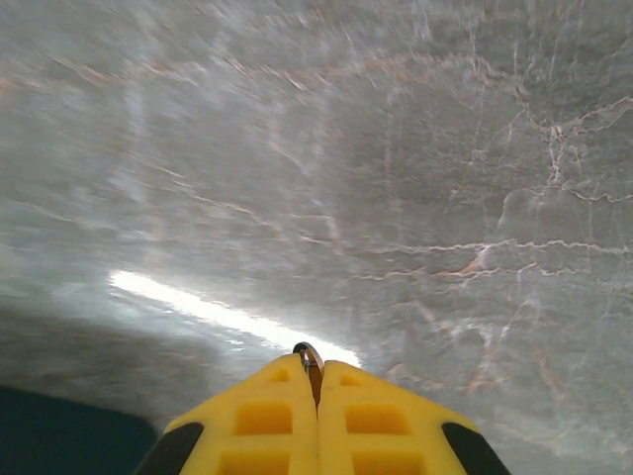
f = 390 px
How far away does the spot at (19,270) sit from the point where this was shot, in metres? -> It's roughly 0.166 metres from the lens.
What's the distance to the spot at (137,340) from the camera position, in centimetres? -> 16.7 centimetres or so.
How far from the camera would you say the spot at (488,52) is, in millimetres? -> Close to 120 millimetres.
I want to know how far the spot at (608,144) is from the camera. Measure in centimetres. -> About 12.2 centimetres.
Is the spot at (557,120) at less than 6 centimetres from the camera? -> No.
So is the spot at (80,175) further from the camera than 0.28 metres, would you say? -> No.
